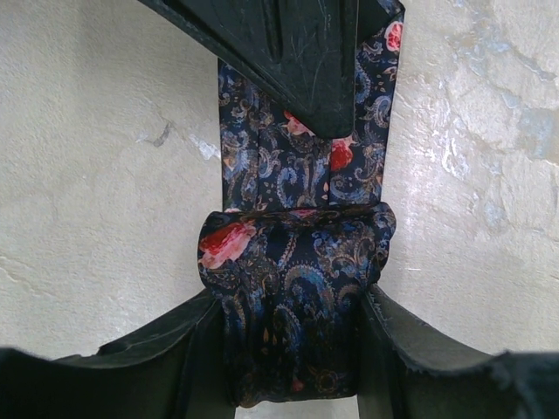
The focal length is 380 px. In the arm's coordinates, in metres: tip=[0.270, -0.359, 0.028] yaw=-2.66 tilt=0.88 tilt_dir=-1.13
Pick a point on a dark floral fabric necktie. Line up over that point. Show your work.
Dark floral fabric necktie: at (293, 242)
Going straight down, the gripper lands at: (299, 272)
Gap right in the image ≈ -0.002 m
Gap up in the image ≈ 0.013 m
Image right, in the arm's axes = (cos(yaw), sin(yaw)) = (cos(-2.66), sin(-2.66)) = (-0.886, -0.463)
Image up, in the arm's axes = (-sin(yaw), cos(yaw)) = (0.463, -0.886)
Move = gap right × image right + gap up × image up = -0.002 × (-0.886, -0.463) + 0.013 × (0.463, -0.886) = (0.008, -0.011) m
Target = tip + move = (0.270, -0.359) + (0.008, -0.011) = (0.278, -0.370) m
Distance to move = √(0.008² + (-0.011)²) = 0.014 m
Lined up to begin with (within 0.02 m)? 0.014 < 0.02, so yes
